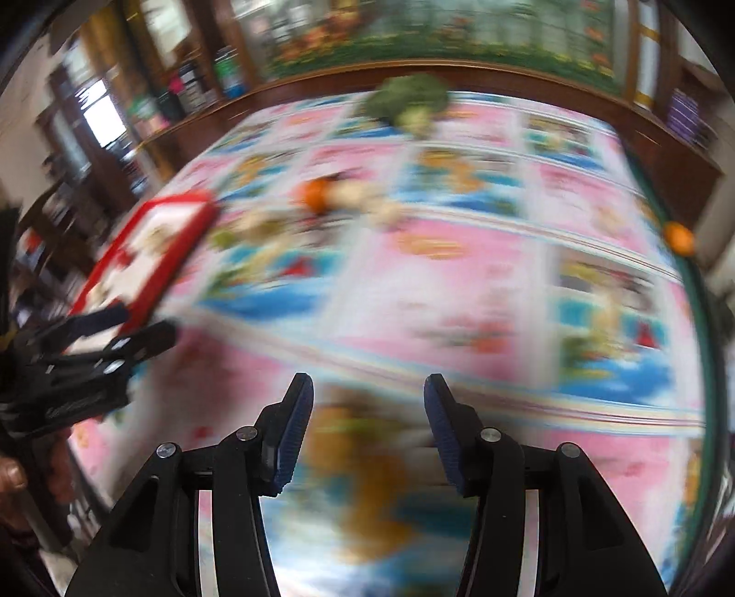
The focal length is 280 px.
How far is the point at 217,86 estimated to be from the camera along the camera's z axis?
1.01 meters

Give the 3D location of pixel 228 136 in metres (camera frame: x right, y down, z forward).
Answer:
(-0.293, -0.366, 0.474)

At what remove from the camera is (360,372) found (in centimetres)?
16.5

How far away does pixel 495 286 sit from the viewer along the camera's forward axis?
7.09 inches

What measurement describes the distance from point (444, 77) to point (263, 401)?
1213mm

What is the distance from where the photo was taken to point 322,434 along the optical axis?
0.15 metres

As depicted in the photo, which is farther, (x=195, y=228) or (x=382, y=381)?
(x=195, y=228)

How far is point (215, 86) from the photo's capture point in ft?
3.30

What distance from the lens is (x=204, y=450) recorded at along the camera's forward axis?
70 millimetres

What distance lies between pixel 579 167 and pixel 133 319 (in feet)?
1.73

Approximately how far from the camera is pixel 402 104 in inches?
11.44

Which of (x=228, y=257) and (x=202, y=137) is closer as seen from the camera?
(x=228, y=257)

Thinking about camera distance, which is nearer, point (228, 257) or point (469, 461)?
point (469, 461)

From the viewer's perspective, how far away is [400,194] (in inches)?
9.82

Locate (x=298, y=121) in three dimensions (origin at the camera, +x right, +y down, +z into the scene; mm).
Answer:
(-121, -339, 426)

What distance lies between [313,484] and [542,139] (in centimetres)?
45.8

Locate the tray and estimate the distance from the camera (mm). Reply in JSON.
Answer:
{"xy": [152, 276], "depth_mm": 218}

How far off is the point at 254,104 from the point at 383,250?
1.45 m
